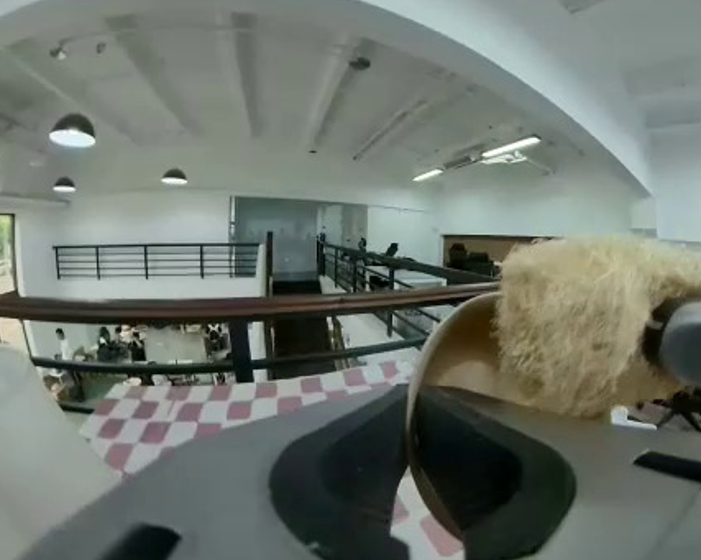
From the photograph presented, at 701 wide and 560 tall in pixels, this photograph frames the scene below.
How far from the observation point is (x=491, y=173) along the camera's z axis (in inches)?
201.05

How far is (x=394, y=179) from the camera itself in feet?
22.04

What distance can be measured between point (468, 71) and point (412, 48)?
1.115 ft

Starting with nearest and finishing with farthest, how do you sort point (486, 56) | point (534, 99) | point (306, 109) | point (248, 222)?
point (486, 56), point (534, 99), point (306, 109), point (248, 222)

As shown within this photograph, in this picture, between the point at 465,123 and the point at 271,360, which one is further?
the point at 465,123

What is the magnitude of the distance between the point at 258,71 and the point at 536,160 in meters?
5.01

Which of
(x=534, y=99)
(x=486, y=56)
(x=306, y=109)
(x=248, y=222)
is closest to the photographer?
(x=486, y=56)

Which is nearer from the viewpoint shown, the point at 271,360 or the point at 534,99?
the point at 271,360

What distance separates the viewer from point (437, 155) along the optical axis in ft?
17.29

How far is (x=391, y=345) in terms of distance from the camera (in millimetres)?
1030

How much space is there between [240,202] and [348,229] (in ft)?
9.87

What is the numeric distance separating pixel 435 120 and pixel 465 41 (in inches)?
142.59

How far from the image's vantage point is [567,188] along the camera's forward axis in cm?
337.7

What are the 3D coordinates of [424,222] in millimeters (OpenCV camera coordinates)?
(2175, -1733, 7039)

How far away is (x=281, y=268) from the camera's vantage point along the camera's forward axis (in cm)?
695.4

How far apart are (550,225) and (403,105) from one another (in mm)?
3690

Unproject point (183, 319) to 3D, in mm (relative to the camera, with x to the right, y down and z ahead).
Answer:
(-549, 131, 771)

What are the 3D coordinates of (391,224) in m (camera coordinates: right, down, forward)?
(1.120, -1.572, 6.764)

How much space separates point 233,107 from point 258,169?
1.90 m

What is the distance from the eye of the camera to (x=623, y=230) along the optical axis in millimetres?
2449

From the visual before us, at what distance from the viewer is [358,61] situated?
5.957 ft

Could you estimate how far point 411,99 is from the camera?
3.39 metres

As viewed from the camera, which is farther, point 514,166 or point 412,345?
point 514,166
